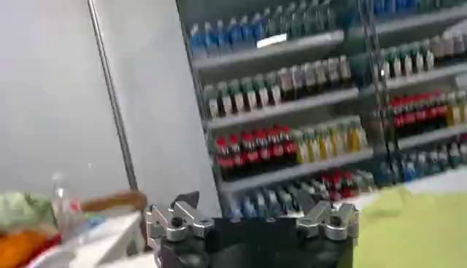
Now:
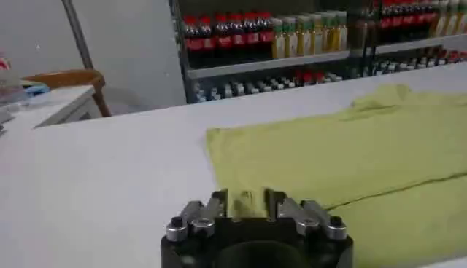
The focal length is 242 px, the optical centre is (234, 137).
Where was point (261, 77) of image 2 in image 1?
[291, 181]
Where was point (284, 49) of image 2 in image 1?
[308, 156]
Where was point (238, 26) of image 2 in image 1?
[264, 142]
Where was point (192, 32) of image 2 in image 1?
[223, 152]
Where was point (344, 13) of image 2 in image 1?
[357, 117]
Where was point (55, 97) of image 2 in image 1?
[109, 229]
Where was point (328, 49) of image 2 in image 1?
[351, 150]
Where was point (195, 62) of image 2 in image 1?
[228, 176]
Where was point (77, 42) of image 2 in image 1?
[127, 167]
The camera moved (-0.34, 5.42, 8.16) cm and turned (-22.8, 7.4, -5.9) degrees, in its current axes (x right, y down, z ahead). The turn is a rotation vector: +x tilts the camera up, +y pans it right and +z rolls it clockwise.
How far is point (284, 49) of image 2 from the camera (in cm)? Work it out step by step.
Match in image 1: (308, 156)
Lens distortion: small
Corrected for the turn = (308, 156) rotated by (22.8, -7.4, 5.9) degrees = (280, 64)
Disparity in y = 64 - 49 = 15 px
Pixels from centre = 64 - 137 = -73 px
Depth = (focal length * move down - pixels from centre * move ahead) / disparity = (242 * 5.42 - (-73) * 8.16) / 15 = (1311.64 - (-595.68)) / 15 = 1907.32 / 15 = 127.2 cm
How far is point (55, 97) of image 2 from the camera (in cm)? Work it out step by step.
Match in image 1: (109, 229)
Lens distortion: small
Corrected for the turn = (109, 229) rotated by (22.8, -7.4, 5.9) degrees = (71, 117)
Disparity in y = 117 - 97 = 20 px
Pixels from centre = 117 - 137 = -20 px
Depth = (focal length * move down - pixels from centre * move ahead) / disparity = (242 * 5.42 - (-20) * 8.16) / 20 = (1311.64 - (-163.2)) / 20 = 1474.84 / 20 = 73.7 cm
